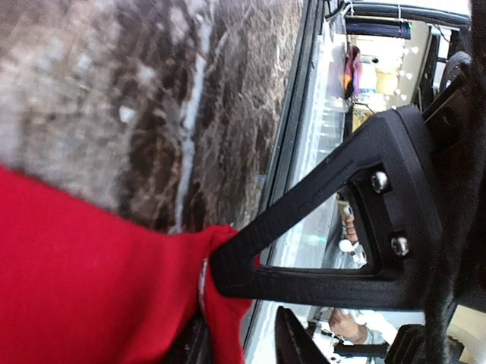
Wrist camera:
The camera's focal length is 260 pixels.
in-hand camera vertical offset from the gripper's centerline to the bundled bright red fabric sock at 99,288	1.7 in up
required lateral move for the bundled bright red fabric sock at 99,288	left
